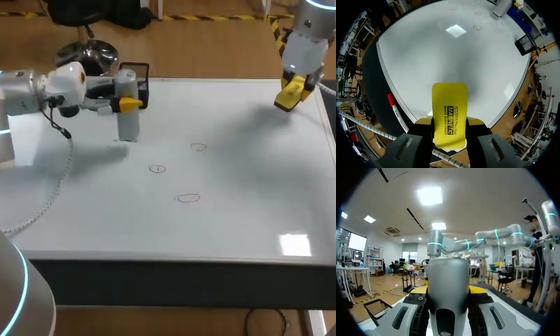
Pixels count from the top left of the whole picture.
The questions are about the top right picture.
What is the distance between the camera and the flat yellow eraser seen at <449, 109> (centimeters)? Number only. 8.8
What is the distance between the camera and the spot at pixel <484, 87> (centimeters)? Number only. 17.9
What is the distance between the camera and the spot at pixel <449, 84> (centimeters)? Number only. 9.4
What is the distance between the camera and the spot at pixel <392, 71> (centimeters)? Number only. 17.1
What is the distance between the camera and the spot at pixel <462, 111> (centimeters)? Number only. 8.8
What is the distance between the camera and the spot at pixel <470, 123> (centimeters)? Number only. 7.9
